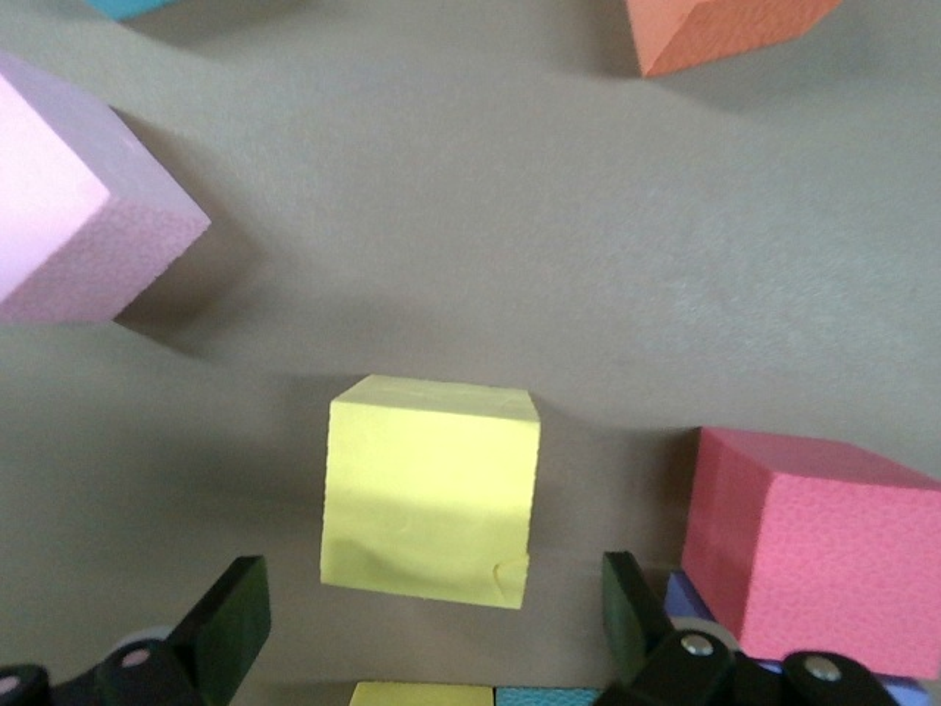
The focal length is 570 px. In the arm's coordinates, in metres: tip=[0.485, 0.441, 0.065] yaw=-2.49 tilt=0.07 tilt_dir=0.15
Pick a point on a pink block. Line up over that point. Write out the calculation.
Pink block: at (96, 219)
Where the gripper would land: (440, 545)
Gap right in the picture ~ -0.101 m
Gap up in the picture ~ 0.101 m
Picture right, in the arm's axes = (cos(yaw), sin(yaw)) = (cos(-2.49), sin(-2.49)) = (-0.795, -0.606)
Picture up, in the arm's axes = (-sin(yaw), cos(yaw)) = (0.606, -0.795)
Move = gap right * picture right + gap up * picture up = -0.101 * (-0.795, -0.606) + 0.101 * (0.606, -0.795) = (0.142, -0.019) m
Target = tip + move = (0.485, 0.441) + (0.142, -0.019) = (0.627, 0.422) m
Distance to move = sqrt(0.142**2 + (-0.019)**2) = 0.143 m
Lined up already (within 0.02 m)? 0.143 >= 0.02, so no
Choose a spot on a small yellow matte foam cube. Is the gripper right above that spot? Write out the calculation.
Small yellow matte foam cube: at (430, 459)
Where the gripper would land: (440, 545)
Gap right in the picture ~ -0.002 m
Gap up in the picture ~ 0.027 m
Picture right, in the arm's axes = (cos(yaw), sin(yaw)) = (cos(-2.49), sin(-2.49)) = (-0.795, -0.606)
Picture up, in the arm's axes = (-sin(yaw), cos(yaw)) = (0.606, -0.795)
Move = gap right * picture right + gap up * picture up = -0.002 * (-0.795, -0.606) + 0.027 * (0.606, -0.795) = (0.018, -0.020) m
Target = tip + move = (0.485, 0.441) + (0.018, -0.020) = (0.503, 0.421) m
Distance to move = sqrt(0.018**2 + (-0.020)**2) = 0.027 m
Lined up (within 0.02 m)? 0.027 >= 0.02, so no
